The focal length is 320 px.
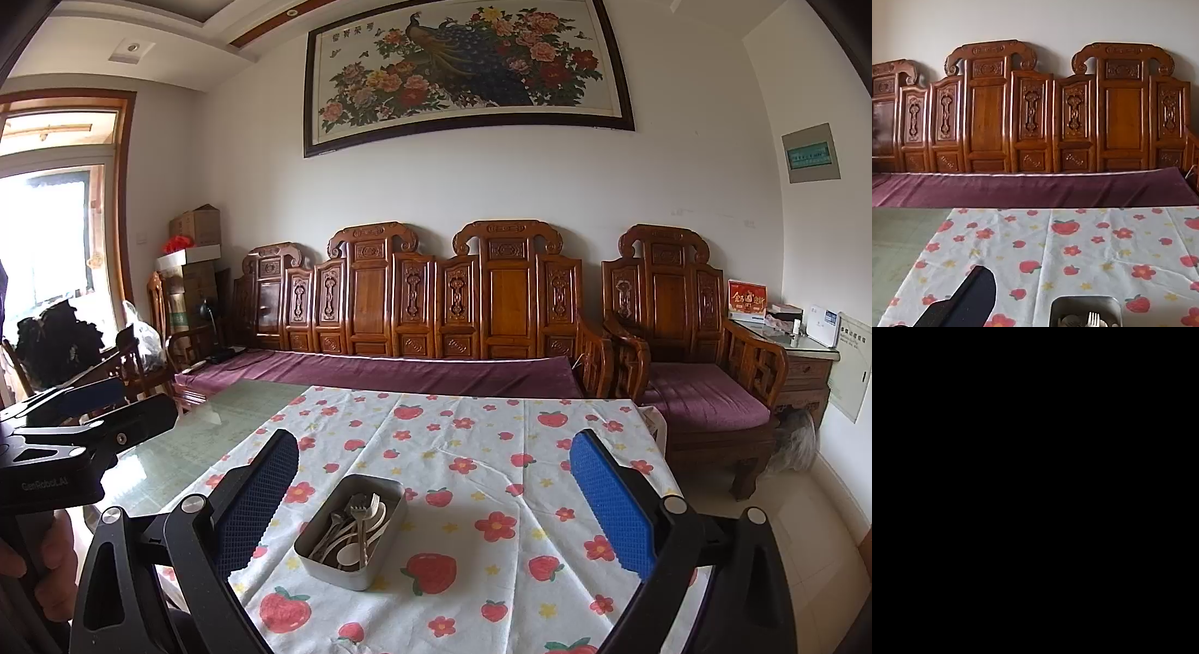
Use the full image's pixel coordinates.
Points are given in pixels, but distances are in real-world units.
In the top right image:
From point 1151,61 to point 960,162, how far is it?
1.12 meters

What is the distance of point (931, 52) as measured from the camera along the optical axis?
167.8 centimetres

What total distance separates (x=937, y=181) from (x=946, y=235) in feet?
2.44

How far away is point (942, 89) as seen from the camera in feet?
5.48

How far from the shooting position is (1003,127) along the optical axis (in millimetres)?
1620

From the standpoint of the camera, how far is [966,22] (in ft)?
5.23

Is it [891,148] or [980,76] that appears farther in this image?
[891,148]

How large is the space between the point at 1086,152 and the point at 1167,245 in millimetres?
877

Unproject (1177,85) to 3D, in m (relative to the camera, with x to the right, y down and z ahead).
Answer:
(0.699, -0.405, 1.435)

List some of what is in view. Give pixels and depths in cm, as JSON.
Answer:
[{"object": "carved wooden sofa", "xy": [1031, 116], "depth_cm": 159.0}]

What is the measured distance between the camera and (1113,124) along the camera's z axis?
4.986 feet

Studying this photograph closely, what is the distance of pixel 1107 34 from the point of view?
149.0 cm

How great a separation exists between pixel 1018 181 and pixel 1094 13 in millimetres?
917

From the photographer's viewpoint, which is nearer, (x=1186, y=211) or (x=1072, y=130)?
(x=1186, y=211)

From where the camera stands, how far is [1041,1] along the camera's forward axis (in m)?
1.50

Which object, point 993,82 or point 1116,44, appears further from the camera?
point 993,82

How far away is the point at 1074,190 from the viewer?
4.404 feet

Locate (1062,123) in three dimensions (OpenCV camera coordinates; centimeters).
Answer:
(13.1, -19.7, 156.6)
